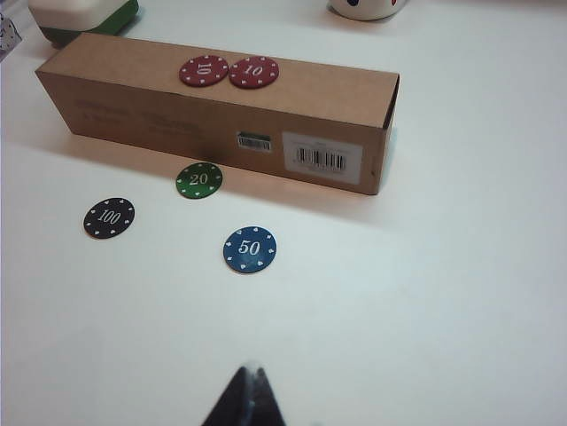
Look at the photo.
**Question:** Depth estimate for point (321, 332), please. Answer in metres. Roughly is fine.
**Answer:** Close to 0.25 metres.

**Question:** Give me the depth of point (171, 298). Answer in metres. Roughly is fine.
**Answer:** Roughly 0.27 metres.

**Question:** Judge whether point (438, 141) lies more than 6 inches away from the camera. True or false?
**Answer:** true

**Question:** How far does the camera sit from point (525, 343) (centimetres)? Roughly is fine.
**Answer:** Estimated at 24 centimetres.

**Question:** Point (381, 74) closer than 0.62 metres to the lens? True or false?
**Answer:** true

